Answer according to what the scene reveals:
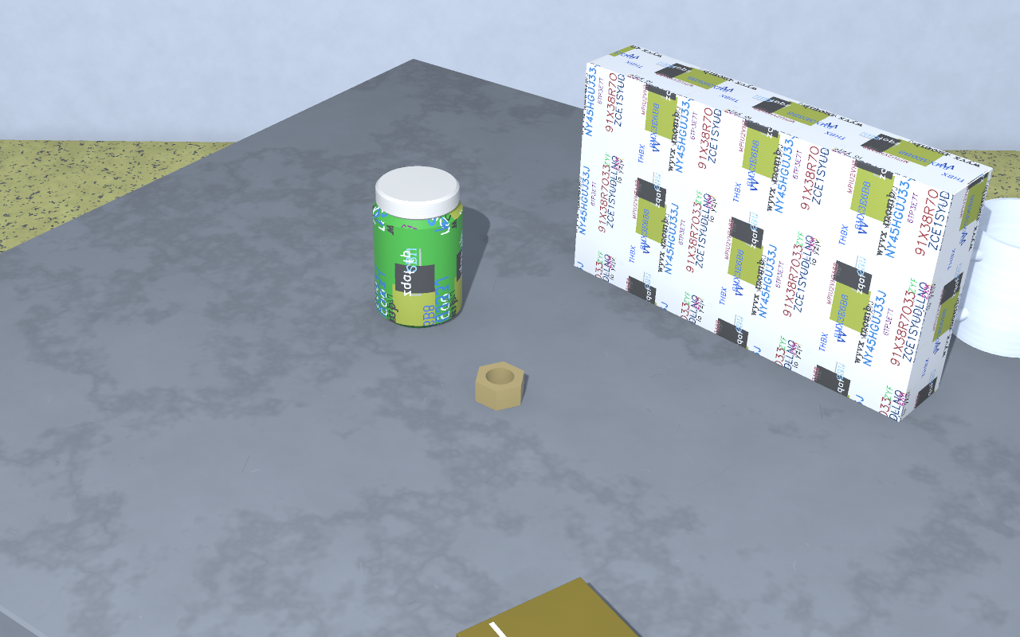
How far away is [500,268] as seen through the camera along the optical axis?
1.079 m

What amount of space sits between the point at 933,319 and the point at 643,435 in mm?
210

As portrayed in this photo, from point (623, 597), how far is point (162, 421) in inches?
13.49

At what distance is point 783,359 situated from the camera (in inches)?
38.05

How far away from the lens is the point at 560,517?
82.3 centimetres

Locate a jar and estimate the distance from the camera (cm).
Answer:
(417,246), 95.5 cm

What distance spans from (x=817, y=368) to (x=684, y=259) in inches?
5.14

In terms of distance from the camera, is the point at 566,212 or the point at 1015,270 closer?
the point at 1015,270

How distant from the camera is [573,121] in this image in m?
1.331

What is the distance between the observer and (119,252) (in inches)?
42.75

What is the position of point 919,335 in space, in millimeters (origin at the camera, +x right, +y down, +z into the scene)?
(274, 11, 877)

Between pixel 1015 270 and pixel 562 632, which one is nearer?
pixel 562 632

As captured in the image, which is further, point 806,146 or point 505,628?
point 806,146

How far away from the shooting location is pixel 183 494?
0.832 metres

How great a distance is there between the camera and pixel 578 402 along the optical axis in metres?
0.926

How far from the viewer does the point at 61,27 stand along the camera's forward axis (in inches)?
111.12

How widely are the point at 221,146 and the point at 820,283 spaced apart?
2252 millimetres

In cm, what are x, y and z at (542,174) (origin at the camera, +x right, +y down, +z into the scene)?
(3.0, -13.5, 122.7)

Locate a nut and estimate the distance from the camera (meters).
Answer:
(500, 385), 0.911 meters
